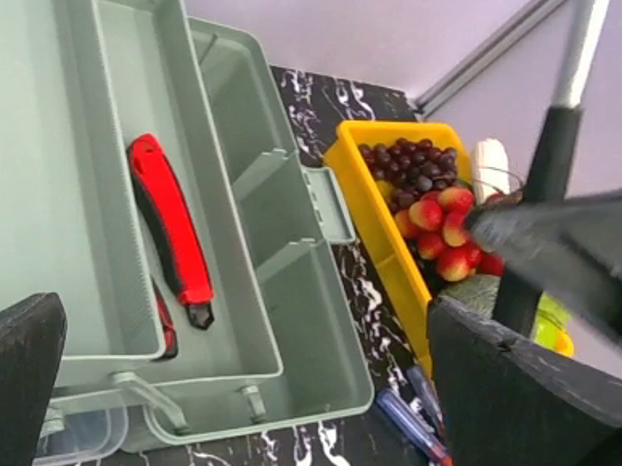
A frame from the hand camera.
what length is the handle @ (158, 192)
I need it in inches. Tell me briefly.

6.2 inches, roughly.

In the real world, how wide is the handle @ (158, 192) (inches)? Answer in a sentence.

My estimate is 1.2 inches.

Estimate depth: the handle @ (158, 192). I need it in inches. Tell me briefly.

18.9 inches.

